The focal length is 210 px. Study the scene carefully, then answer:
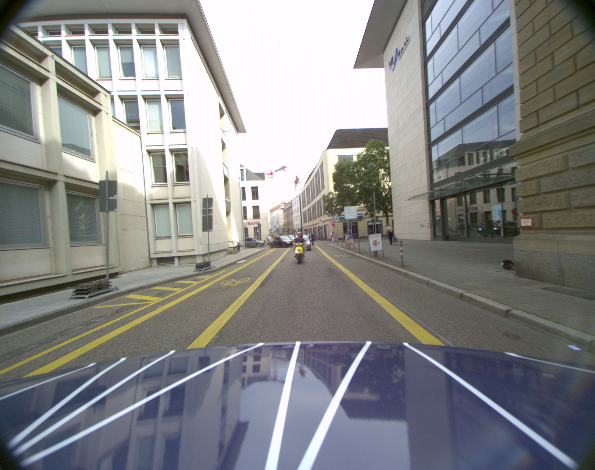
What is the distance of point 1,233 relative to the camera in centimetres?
654

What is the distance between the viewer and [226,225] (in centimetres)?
1828

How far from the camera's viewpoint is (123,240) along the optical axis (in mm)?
10789

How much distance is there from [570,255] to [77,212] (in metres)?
15.7

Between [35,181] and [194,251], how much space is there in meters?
6.68

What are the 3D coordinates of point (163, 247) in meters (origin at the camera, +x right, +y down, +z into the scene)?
(-8.22, 0.65, 12.70)

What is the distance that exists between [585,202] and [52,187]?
14.8 metres

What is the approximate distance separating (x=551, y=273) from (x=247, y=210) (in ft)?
128

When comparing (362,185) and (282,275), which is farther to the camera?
(362,185)

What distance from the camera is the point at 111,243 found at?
9.60 m

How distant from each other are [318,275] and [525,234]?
5.99 meters

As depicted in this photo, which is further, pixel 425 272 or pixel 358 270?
pixel 358 270

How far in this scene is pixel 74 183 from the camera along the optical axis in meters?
8.18

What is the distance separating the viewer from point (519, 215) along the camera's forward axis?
515 centimetres

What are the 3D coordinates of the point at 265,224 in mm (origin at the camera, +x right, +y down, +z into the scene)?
(-6364, -2438, 40143)

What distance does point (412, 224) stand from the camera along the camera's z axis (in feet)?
66.2

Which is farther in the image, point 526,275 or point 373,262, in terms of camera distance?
point 373,262

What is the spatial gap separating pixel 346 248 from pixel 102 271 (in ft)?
50.0

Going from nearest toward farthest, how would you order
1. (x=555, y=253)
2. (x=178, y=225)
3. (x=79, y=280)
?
1. (x=555, y=253)
2. (x=79, y=280)
3. (x=178, y=225)

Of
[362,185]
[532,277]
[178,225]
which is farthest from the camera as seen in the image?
[362,185]

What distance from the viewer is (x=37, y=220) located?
23.8 ft

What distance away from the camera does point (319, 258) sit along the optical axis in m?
14.1

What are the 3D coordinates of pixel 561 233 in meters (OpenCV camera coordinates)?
(5.49, -0.07, 4.36)
